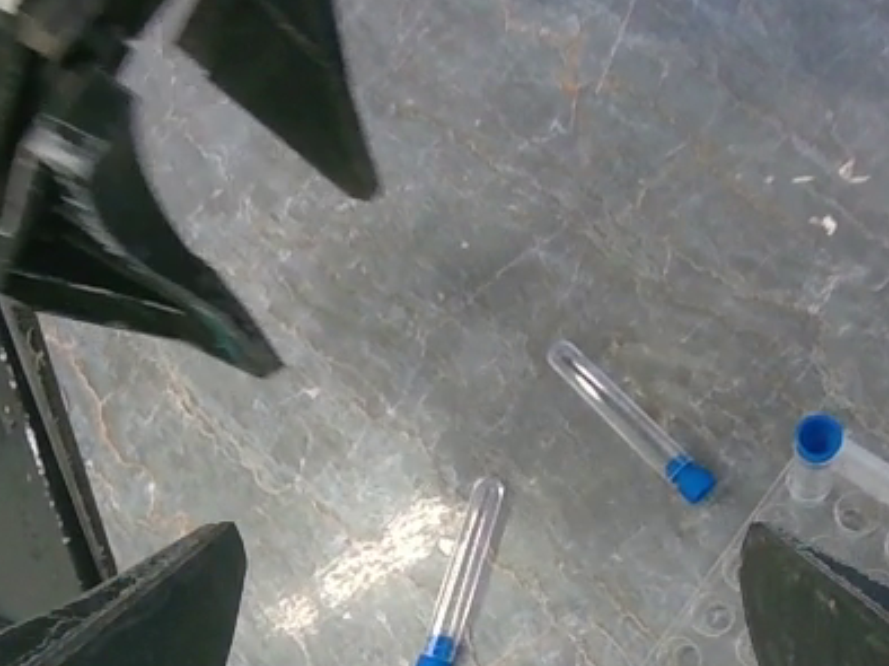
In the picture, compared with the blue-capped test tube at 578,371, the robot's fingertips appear lower.
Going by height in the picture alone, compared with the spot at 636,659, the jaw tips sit higher.
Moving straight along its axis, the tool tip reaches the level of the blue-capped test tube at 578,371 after 17.9 cm.
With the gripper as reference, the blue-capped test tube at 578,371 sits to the right.
